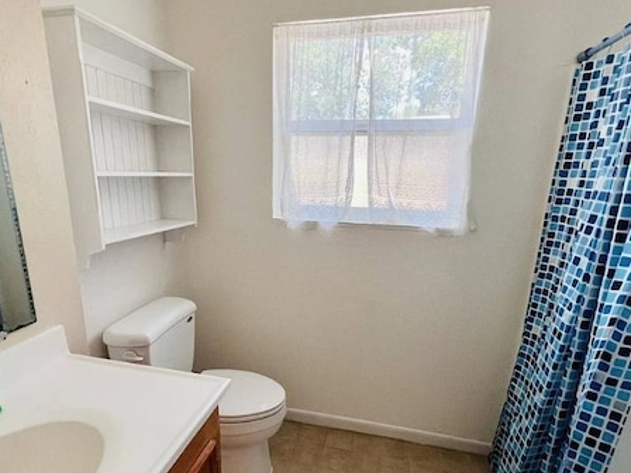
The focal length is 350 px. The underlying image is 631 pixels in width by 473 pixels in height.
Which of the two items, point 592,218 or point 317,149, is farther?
point 317,149

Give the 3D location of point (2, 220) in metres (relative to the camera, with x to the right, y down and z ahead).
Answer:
(-0.80, -0.04, 0.86)

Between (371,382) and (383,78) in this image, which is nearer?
(383,78)

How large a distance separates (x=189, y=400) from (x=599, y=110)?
1.57m

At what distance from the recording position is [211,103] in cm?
173

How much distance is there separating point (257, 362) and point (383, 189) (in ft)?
3.97

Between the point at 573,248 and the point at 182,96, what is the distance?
5.55 feet

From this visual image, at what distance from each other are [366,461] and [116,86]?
2.08m

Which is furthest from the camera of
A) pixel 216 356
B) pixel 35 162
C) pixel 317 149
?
pixel 216 356

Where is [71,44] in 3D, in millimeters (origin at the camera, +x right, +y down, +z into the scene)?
(-746, -585, 1028)

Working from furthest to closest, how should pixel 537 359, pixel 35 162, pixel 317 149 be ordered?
pixel 317 149 > pixel 537 359 > pixel 35 162

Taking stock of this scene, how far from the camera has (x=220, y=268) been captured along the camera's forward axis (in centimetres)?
191

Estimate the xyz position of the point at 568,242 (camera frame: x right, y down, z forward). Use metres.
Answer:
(0.93, 0.02, 1.31)

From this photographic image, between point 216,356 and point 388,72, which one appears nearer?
point 388,72

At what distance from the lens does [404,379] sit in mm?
1833

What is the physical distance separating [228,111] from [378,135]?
2.46ft

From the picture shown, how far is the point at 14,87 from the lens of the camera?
2.85ft

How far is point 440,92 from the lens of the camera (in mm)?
1486

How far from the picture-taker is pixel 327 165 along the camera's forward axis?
165 cm

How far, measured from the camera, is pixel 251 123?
1.71 metres

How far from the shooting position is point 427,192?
1581 mm

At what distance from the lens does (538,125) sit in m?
1.48

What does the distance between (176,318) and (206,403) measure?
795 millimetres
